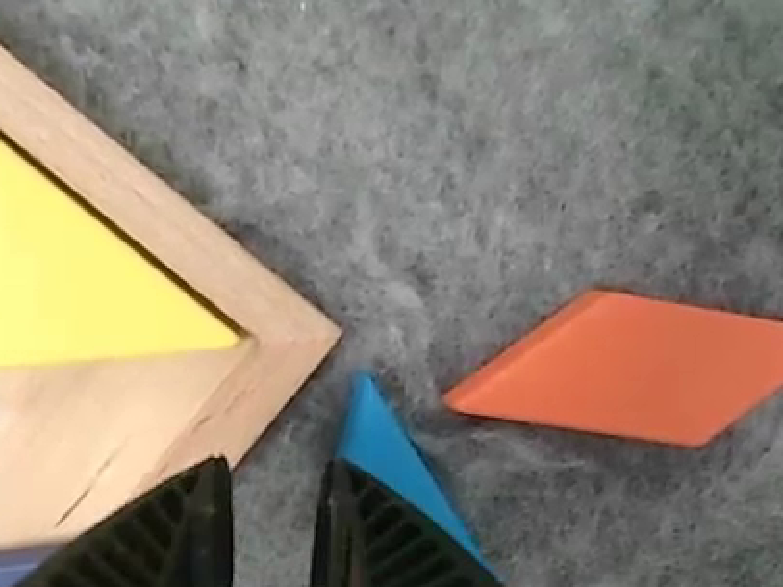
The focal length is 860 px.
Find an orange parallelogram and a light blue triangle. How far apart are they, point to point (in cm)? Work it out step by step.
Orange parallelogram: at (639, 368), depth: about 15.4 cm
Light blue triangle: at (403, 464), depth: about 15.2 cm
Offset in the image plane: about 4.5 cm
Depth offset = 15.4 - 15.2 = 0.2 cm
Total distance = sqrt(offset in the image plane^2 + depth offset^2) = sqrt(4.5^2 + 0.2^2) = 4.5 cm
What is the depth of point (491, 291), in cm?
15.9
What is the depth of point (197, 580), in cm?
11.7
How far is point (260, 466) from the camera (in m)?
0.157
